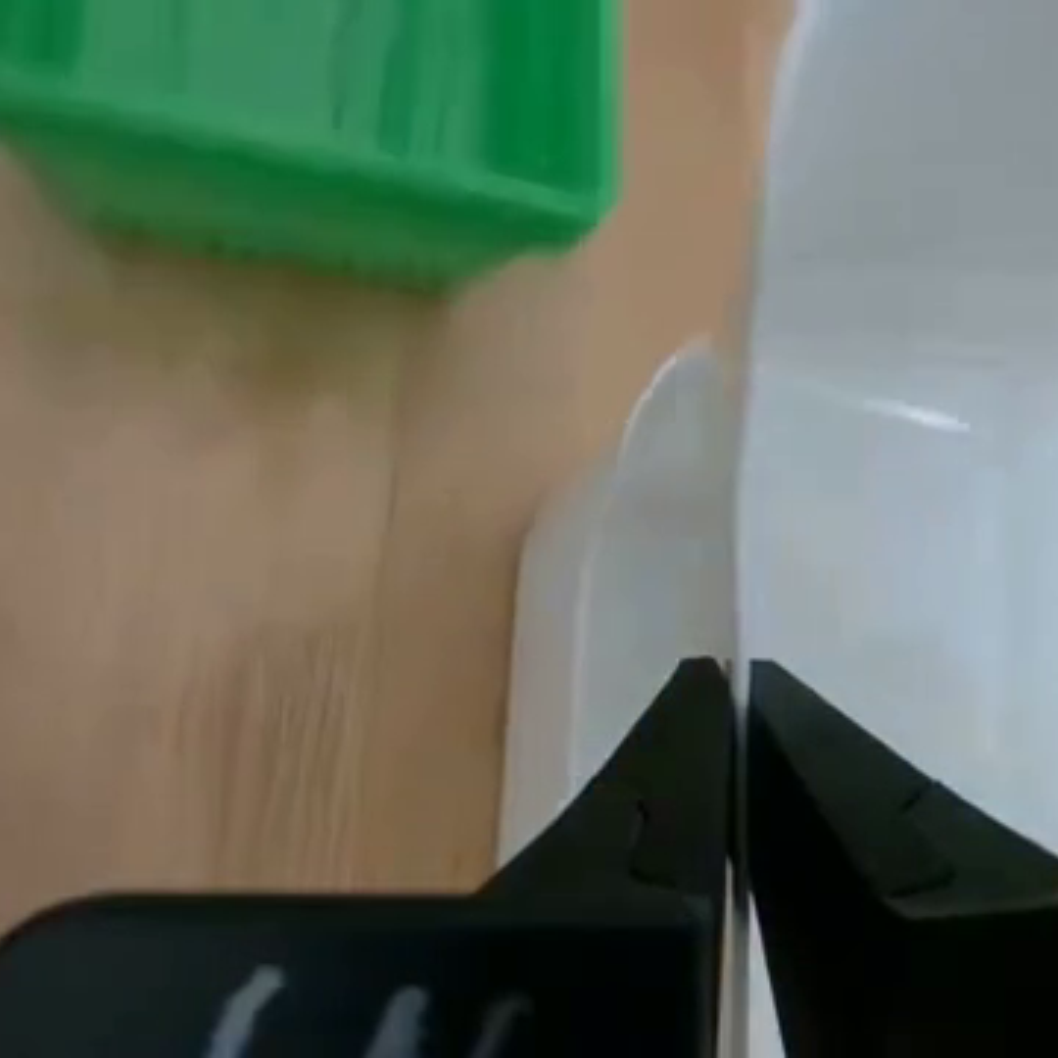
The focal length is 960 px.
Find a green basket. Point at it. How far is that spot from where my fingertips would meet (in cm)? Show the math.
Where the fingertips would meet: at (727, 697), depth ≈ 10.9 cm
Green basket: at (371, 107), depth ≈ 22.3 cm
Ahead = object depth − fingertip depth = 22.3 − 10.9 = 11.4 cm
Right of the fingertips ≈ -7.2 cm
Down from the fingertips ≈ -11.9 cm
Straight-line distance = √(ahead² + right² + down²) = √(11.4² + (-7.2)² + (-11.9)²) = 18.0 cm
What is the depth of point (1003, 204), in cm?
14.1
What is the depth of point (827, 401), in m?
0.161
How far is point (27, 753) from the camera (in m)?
0.174
